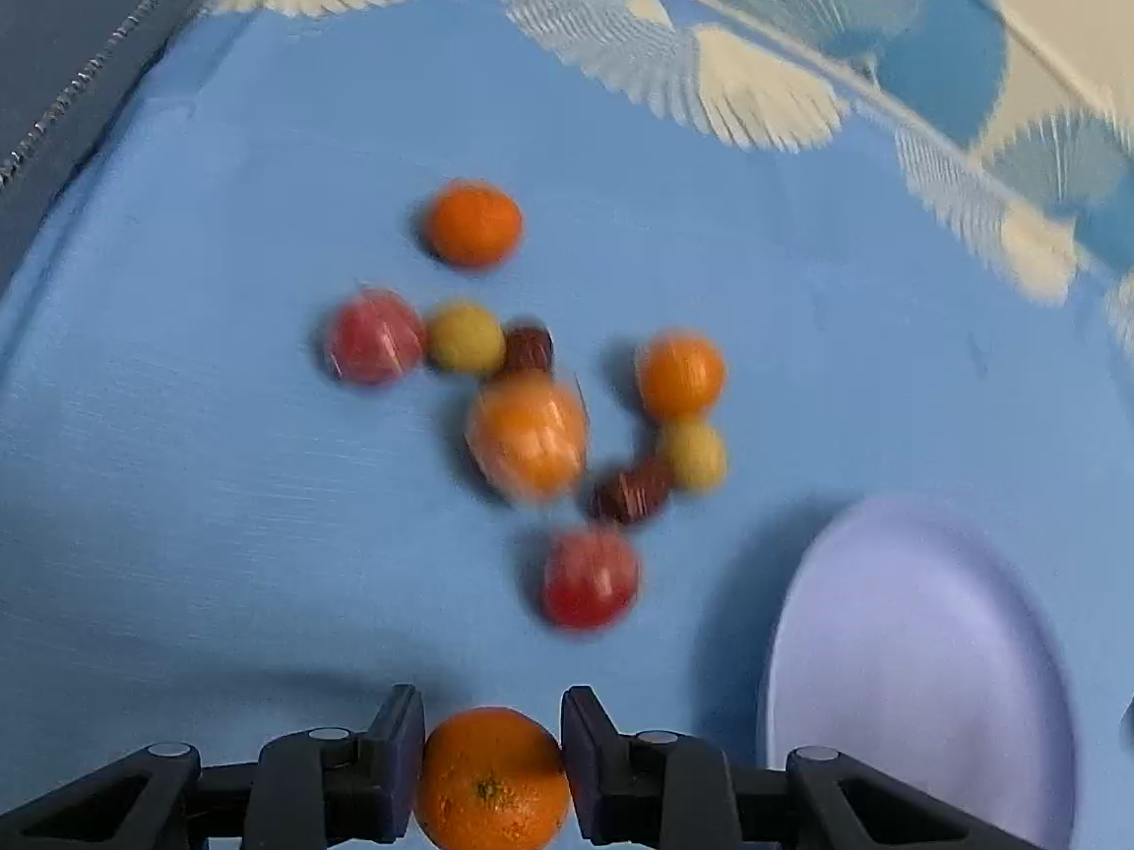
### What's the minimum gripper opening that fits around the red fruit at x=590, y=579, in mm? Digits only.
31

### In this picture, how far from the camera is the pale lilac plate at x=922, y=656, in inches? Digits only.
10.5

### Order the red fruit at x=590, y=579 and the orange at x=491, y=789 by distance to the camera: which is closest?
orange

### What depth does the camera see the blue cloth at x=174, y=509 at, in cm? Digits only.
20.4

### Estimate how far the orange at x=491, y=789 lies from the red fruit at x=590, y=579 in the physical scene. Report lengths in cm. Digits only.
9.4

